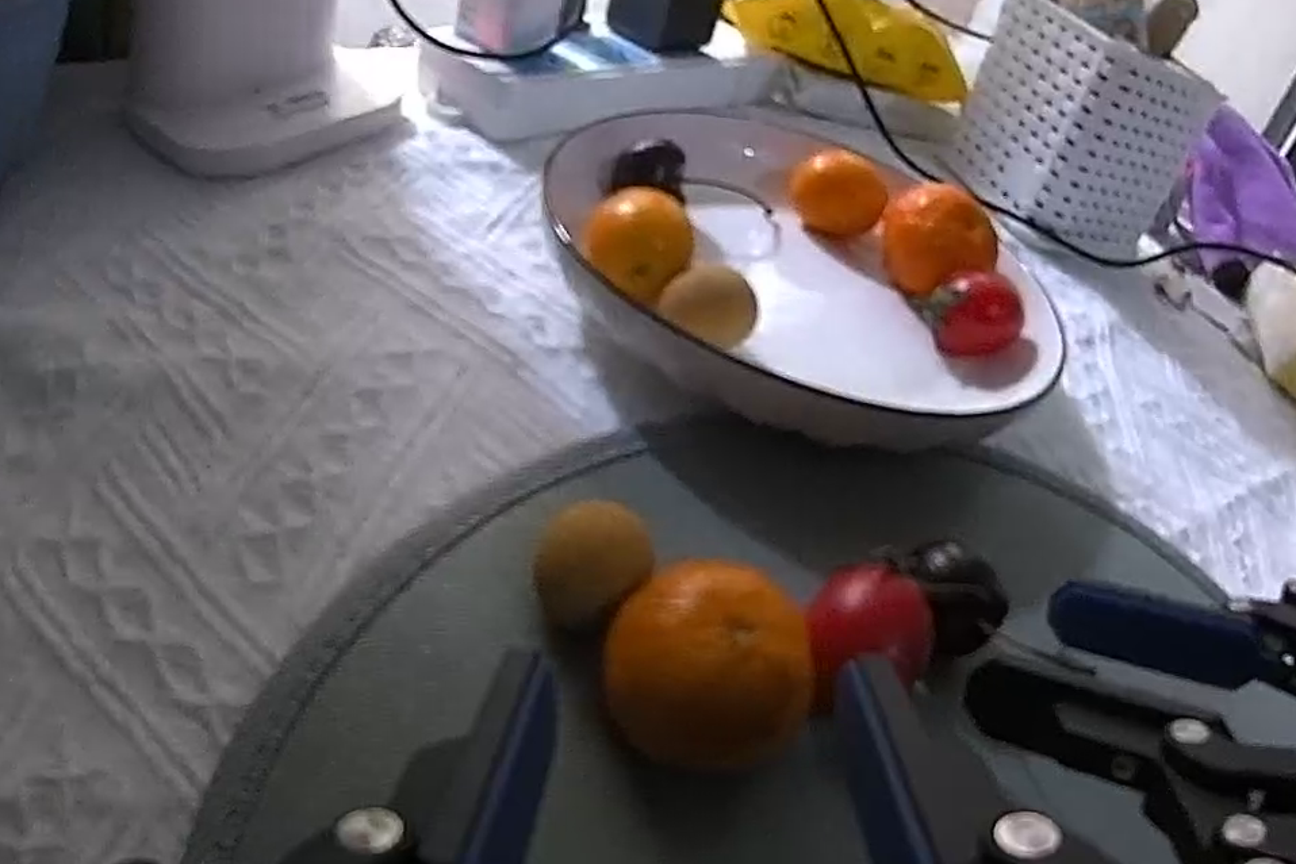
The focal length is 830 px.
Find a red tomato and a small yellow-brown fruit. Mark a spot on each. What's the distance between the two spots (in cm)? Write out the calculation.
Red tomato: at (869, 621), depth: about 15.5 cm
Small yellow-brown fruit: at (591, 560), depth: about 15.5 cm
Offset in the image plane: about 5.4 cm
Depth offset = 15.5 - 15.5 = 0.0 cm
Distance = sqrt(offset in the image plane^2 + depth offset^2) = sqrt(5.4^2 + 0.0^2) = 5.4 cm
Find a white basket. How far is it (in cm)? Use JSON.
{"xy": [1089, 141], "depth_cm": 33.2}
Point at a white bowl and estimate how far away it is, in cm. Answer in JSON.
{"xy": [832, 398], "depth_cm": 19.1}
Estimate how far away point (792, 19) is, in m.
0.382
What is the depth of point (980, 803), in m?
0.083
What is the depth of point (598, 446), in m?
0.205
